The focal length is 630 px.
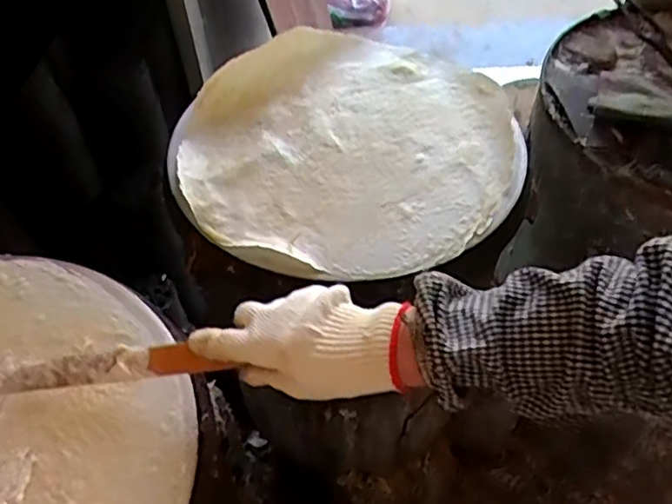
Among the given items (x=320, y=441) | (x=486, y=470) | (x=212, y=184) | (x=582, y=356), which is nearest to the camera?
(x=582, y=356)

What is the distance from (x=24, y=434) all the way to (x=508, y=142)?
54.8 cm

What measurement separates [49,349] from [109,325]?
5.4 cm

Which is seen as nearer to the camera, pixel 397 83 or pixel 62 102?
pixel 397 83

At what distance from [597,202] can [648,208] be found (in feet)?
0.200

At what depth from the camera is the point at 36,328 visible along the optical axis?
56.4 centimetres

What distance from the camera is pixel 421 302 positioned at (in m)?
0.416

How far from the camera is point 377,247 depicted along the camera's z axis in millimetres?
613

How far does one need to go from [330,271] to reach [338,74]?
1.104 ft

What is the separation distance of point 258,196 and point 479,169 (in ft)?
0.788

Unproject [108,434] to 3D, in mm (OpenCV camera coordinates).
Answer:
(-184, 148, 512)

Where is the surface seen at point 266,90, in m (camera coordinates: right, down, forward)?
(-0.086, -0.200, 0.785)

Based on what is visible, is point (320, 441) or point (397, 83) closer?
point (397, 83)

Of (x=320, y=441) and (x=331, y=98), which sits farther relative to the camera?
(x=320, y=441)

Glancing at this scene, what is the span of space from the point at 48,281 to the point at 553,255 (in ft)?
1.966

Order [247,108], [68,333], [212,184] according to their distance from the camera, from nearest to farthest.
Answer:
[68,333]
[212,184]
[247,108]

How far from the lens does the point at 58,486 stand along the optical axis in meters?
0.487

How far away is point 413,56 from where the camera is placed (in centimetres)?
85.2

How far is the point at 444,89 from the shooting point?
79.1 centimetres

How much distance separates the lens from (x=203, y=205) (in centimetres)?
64.7

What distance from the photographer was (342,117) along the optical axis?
74.6 cm

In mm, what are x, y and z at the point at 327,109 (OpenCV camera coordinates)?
(-10, -173, 763)

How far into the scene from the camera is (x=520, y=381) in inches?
15.98
